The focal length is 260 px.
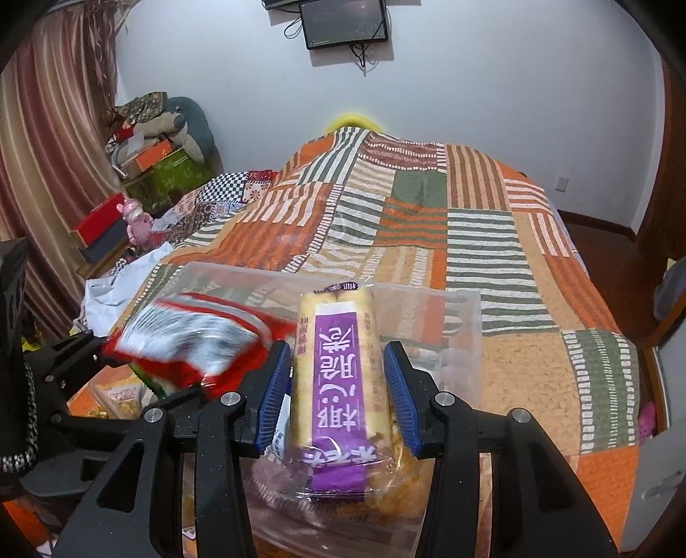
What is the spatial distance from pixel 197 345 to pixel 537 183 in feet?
5.73

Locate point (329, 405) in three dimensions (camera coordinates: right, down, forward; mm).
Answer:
(-2, 51, 105)

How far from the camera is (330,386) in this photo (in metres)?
0.11

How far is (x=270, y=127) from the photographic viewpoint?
132.5 centimetres

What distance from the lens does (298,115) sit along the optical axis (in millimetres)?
1248

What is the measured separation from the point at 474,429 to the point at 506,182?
54.2 cm

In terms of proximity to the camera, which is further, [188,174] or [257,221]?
[188,174]

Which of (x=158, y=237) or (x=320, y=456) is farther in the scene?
(x=158, y=237)

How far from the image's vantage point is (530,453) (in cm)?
4.8

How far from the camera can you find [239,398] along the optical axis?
0.251ft

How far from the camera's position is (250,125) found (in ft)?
4.37

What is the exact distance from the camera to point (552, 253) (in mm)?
304

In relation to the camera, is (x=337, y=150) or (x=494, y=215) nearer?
(x=494, y=215)

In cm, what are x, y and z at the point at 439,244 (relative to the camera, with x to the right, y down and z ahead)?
(16.0, -6.3, 38.2)

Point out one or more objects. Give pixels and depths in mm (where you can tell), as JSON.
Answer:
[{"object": "long yellow roll pack", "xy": [338, 378], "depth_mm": 114}, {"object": "red bag", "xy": [193, 338]}, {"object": "dark screen", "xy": [343, 21]}]

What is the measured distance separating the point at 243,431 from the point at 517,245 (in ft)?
1.37

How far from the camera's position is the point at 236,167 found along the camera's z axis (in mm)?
1563

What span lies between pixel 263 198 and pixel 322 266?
0.26m
